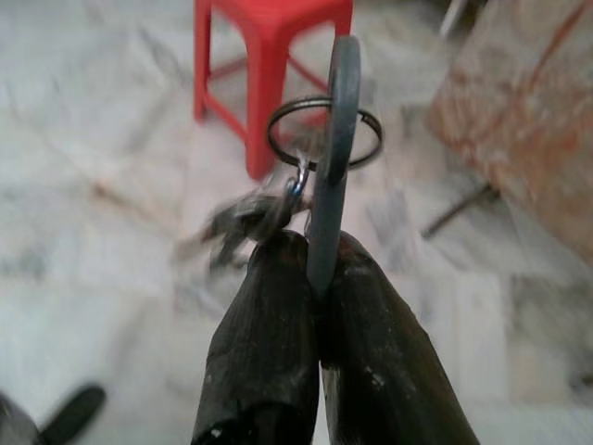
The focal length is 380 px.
### I need the actual distance from the spot at <530, 34> to the spot at <442, 110>, not the on-screen one.
approximately 22.3 centimeters

### Please report the distance between the lens and the spot at <107, 166>.
approximately 99.8 centimeters

### Depth to the spot at <523, 144>, please.
approximately 72.1 centimeters

### Work out how far the spot at <523, 144> is from the spot at <107, 166>.
approximately 100.4 centimeters

